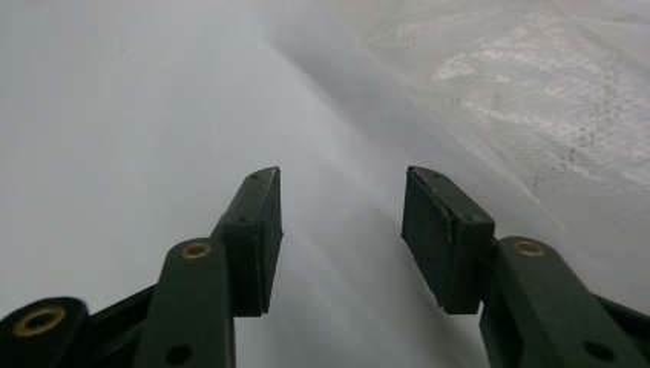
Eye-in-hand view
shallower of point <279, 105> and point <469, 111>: point <469, 111>
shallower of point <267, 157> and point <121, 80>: point <267, 157>
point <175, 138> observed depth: 164 millimeters
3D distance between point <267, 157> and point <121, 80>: 118 millimeters
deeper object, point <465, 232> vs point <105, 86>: point <105, 86>
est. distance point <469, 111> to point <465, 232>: 82 millimeters
